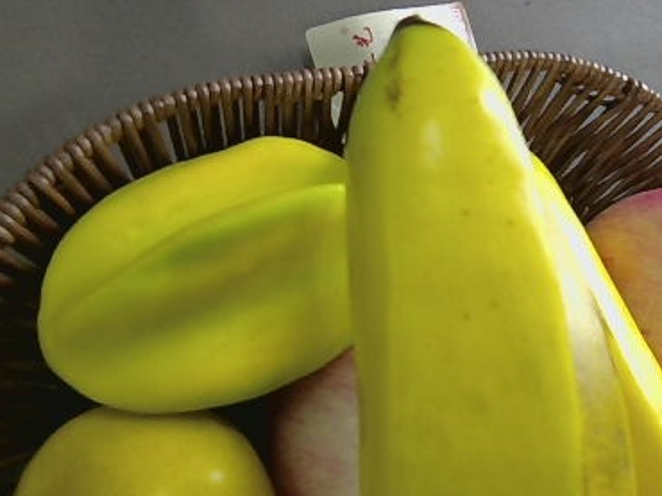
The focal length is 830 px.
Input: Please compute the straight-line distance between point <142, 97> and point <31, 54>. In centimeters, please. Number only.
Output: 3.5
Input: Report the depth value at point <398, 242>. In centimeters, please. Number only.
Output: 13.2
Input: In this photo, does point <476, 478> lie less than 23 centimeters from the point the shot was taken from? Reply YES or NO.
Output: YES.
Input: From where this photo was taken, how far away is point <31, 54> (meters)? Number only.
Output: 0.268
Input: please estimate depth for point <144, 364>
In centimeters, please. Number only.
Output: 21.0
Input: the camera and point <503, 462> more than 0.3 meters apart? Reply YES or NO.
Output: NO.
